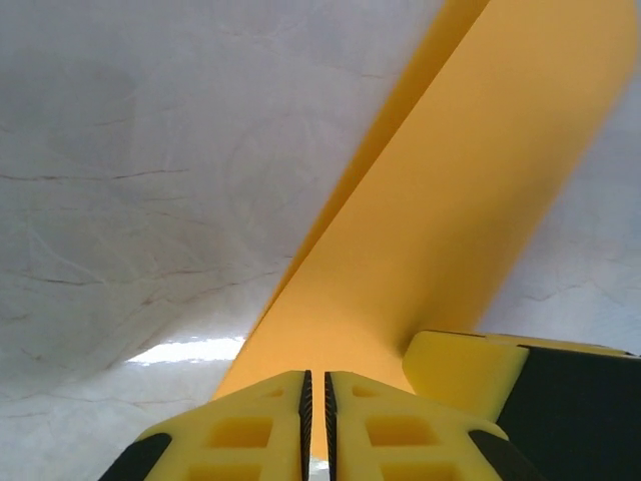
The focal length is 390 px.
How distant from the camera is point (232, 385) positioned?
4.65 inches

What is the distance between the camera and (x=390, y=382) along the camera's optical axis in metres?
0.150

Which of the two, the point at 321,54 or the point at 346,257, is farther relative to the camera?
the point at 346,257

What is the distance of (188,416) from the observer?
0.068 m

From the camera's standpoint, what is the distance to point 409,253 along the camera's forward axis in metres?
0.139

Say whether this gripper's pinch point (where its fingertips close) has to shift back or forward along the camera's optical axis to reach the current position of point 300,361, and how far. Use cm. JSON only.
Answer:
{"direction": "forward", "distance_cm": 3.4}

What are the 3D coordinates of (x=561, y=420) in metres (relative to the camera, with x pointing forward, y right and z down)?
(0.092, 0.058, 0.042)

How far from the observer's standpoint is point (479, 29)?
13.2 cm

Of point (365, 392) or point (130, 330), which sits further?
point (130, 330)

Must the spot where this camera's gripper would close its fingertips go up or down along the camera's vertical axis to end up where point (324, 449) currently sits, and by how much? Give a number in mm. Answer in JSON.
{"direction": "down", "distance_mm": 41}

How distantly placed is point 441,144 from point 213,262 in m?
0.086

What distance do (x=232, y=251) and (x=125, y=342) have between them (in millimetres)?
35

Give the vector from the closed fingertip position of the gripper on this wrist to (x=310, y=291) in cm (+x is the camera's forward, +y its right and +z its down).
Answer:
(3.0, -0.2, -2.0)

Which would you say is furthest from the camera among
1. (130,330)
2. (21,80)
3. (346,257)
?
(346,257)

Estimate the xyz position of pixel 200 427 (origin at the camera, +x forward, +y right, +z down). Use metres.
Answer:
(0.065, -0.019, 0.031)

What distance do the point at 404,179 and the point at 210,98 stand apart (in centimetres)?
6.8

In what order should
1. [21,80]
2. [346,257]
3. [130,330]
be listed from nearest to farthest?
[21,80]
[130,330]
[346,257]

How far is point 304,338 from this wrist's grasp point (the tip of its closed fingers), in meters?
0.033

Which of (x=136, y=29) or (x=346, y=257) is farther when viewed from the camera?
(x=346, y=257)

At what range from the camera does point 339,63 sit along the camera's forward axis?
0.356 ft

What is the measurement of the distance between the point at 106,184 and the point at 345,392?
68 millimetres

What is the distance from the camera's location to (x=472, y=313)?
0.170m

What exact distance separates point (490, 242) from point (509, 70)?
0.218ft

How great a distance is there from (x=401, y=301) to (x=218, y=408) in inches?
3.40

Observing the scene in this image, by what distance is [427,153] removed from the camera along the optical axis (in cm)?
13.4

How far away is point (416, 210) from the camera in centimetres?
13.6

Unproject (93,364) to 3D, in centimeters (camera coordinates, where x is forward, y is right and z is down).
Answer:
(9.5, -5.4, 3.0)
